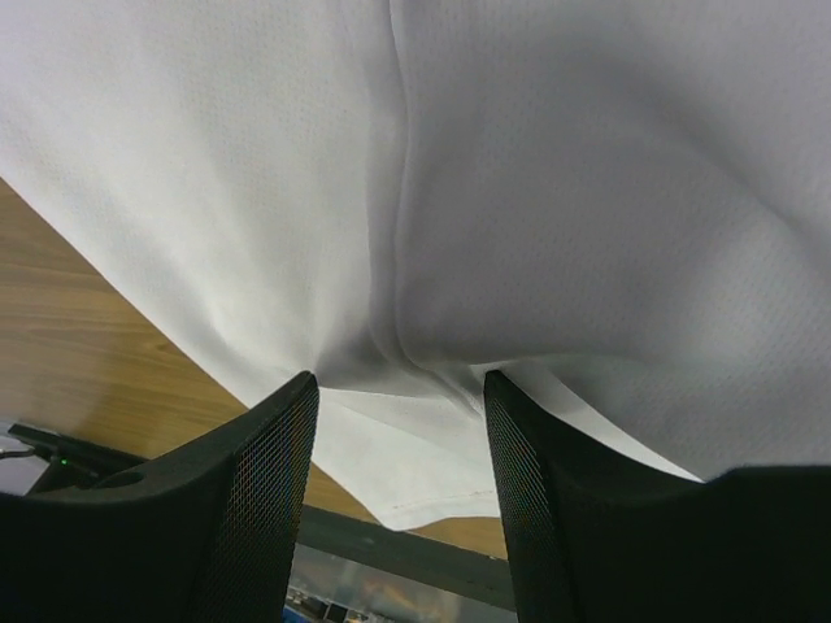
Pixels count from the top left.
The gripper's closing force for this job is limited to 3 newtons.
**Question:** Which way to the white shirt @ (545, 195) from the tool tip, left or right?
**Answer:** right

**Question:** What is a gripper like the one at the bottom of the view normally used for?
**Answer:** Grasping and holding objects

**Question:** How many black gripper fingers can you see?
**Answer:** There are two black gripper fingers.

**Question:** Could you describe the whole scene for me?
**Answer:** A large piece of pale, white or greyish fabric with soft folds fills most of the view, lying over a brown wooden-looking surface. Two dark, ridged gripper fingers reach in from the bottom corners toward a fold in the cloth. Some dark and shiny items are partly visible along the lower edge.

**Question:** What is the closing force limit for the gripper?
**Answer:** 3 newtons

